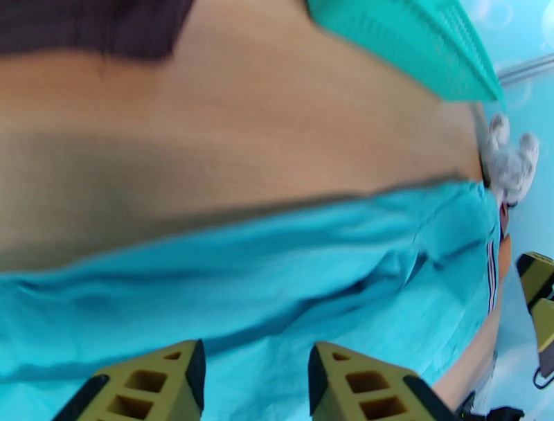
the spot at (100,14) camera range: 9.6 centimetres
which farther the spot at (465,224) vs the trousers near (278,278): The spot at (465,224)
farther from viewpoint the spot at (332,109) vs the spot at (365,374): The spot at (332,109)
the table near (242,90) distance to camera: 17.4 centimetres
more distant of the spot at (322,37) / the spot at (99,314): The spot at (322,37)
